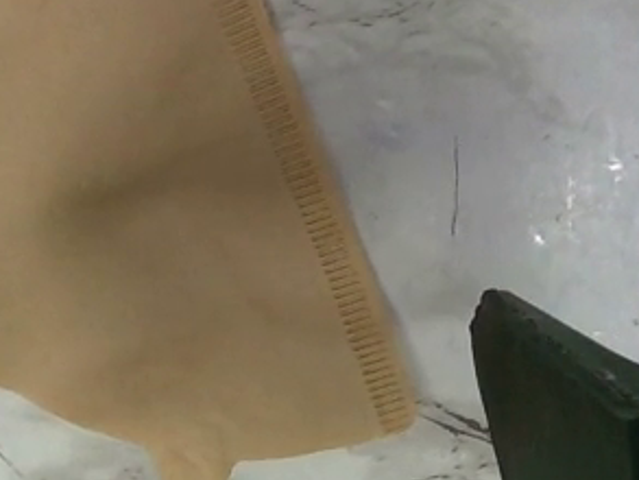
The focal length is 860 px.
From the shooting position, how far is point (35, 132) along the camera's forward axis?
0.17 m

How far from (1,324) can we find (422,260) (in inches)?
3.60

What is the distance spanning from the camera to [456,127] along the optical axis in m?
0.17

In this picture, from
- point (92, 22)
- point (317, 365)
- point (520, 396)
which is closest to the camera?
point (520, 396)

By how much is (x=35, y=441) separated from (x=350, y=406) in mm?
73

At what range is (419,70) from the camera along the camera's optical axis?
0.16 metres

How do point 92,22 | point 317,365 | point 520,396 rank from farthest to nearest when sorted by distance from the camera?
point 317,365 > point 92,22 > point 520,396

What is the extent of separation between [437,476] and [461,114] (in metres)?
0.08

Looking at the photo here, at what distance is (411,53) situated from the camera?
0.16 meters

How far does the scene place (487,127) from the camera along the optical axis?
164 mm

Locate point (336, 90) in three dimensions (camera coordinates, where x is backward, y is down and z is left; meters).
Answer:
(-0.163, -0.028, -0.003)

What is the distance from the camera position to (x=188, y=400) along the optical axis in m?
0.19

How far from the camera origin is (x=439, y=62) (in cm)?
16.0

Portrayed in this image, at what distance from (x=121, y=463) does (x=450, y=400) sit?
76 millimetres

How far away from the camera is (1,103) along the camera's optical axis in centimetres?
16.5

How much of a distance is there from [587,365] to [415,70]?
2.87 inches

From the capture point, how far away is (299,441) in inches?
7.57

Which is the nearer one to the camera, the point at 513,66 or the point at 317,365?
the point at 513,66

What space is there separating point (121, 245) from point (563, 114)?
0.299 feet

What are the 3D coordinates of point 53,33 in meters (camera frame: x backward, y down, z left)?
(-0.159, -0.040, 0.051)

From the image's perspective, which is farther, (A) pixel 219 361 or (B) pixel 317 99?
(A) pixel 219 361

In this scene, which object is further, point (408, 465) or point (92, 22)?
point (408, 465)

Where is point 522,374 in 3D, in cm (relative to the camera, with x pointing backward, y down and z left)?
(-12.6, 1.9, -2.9)
